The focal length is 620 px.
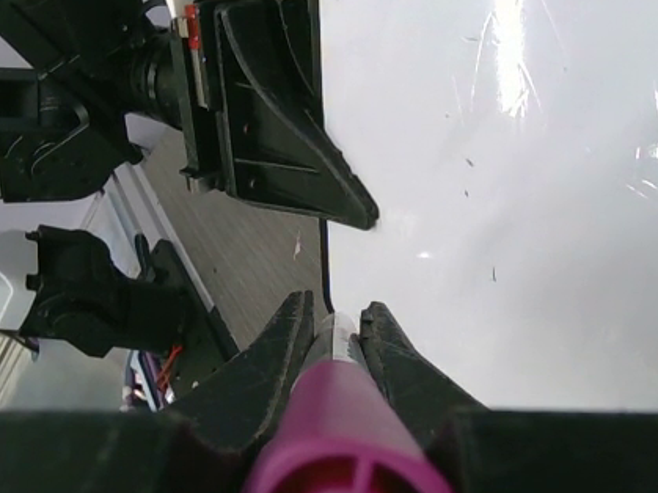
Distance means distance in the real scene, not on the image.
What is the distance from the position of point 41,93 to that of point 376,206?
0.219 metres

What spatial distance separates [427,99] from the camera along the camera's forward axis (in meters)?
0.251

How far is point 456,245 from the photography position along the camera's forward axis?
0.875 feet

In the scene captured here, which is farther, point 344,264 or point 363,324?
point 344,264

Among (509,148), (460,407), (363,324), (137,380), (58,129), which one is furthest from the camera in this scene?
(137,380)

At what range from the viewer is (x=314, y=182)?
30.1cm

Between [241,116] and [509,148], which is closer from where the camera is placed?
[509,148]

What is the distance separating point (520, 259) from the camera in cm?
24.2

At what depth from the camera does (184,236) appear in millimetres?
623

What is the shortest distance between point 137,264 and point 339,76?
44.5 centimetres

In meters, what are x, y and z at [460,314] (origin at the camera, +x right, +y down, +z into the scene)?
(0.060, 0.031, 0.281)

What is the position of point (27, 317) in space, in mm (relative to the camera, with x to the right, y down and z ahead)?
(-228, 54, 472)

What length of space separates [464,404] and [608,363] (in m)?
0.167

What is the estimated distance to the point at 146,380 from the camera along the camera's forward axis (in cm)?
59.2

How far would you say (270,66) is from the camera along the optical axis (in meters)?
0.293

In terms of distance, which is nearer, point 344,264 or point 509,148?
point 509,148

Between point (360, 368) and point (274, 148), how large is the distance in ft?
0.731

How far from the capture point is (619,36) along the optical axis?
0.181 meters

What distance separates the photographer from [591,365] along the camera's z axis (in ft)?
0.761

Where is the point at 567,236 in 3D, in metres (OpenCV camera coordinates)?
(0.087, -0.004, 0.221)

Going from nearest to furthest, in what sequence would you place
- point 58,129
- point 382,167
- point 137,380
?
point 382,167
point 58,129
point 137,380

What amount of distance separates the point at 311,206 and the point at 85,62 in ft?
0.492

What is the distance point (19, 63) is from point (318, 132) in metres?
0.507
